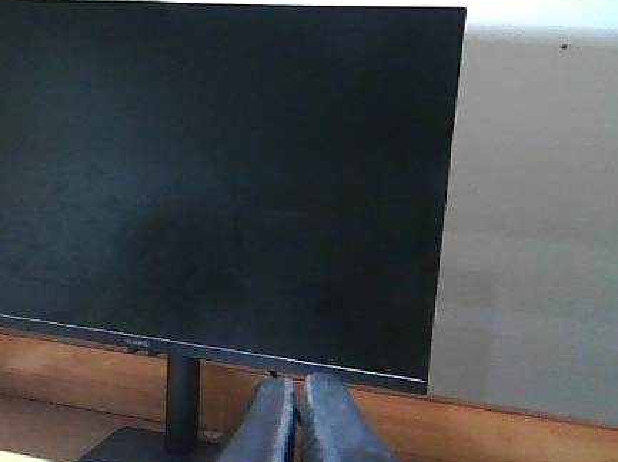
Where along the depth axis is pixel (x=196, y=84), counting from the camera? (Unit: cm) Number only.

62.2

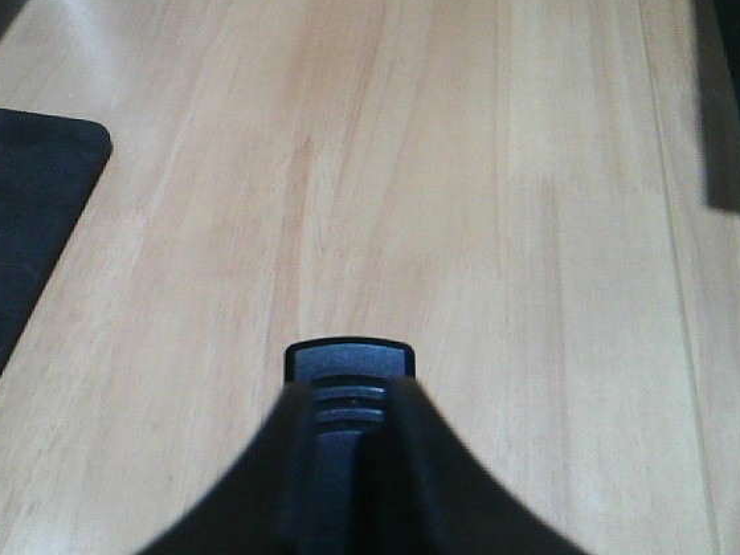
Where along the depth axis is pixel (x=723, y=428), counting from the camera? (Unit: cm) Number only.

24.1

